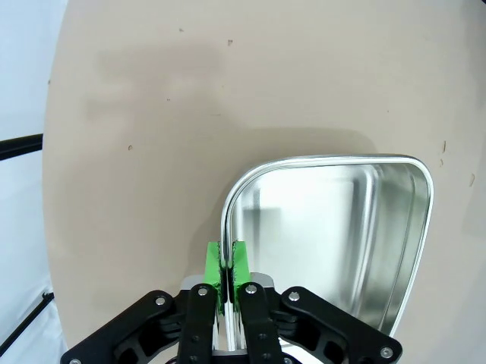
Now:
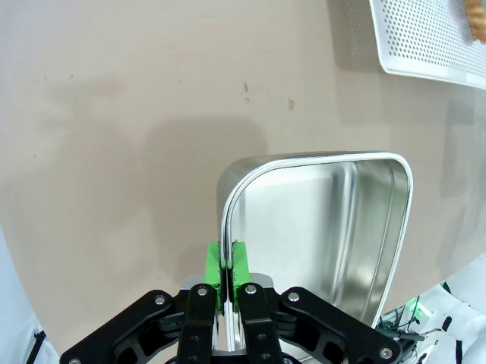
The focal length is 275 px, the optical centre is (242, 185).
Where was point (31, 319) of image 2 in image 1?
[45, 280]
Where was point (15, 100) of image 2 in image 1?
[118, 47]
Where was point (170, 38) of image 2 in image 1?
[384, 46]
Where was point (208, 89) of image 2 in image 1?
[411, 134]
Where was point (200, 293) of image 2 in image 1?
on the gripper
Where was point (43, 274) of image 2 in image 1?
[93, 302]
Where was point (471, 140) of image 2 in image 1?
out of view
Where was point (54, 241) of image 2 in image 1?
[124, 272]
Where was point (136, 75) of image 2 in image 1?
[331, 79]
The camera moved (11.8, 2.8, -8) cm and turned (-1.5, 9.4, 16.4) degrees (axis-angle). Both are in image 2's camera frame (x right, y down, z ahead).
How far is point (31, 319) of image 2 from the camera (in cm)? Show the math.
Match in image 1: (45, 280)
Lens distortion: too large to triangulate
Depth by eye ≈ 96.0 cm
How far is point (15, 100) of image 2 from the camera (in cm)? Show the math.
Match in image 1: (118, 47)
Lens distortion: too large to triangulate
Depth by eye ≈ 21.6 cm
